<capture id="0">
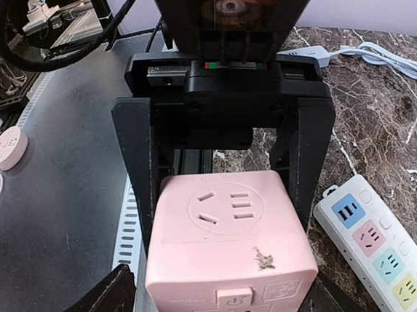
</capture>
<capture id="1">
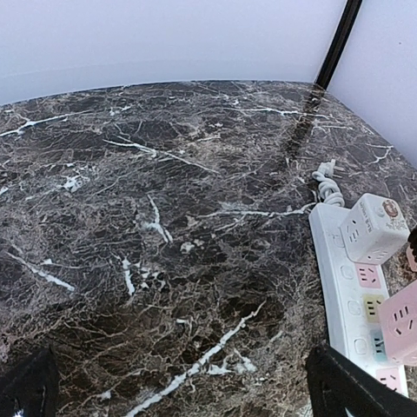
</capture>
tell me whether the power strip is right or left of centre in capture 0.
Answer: right
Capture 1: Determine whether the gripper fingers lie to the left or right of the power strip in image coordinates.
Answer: left
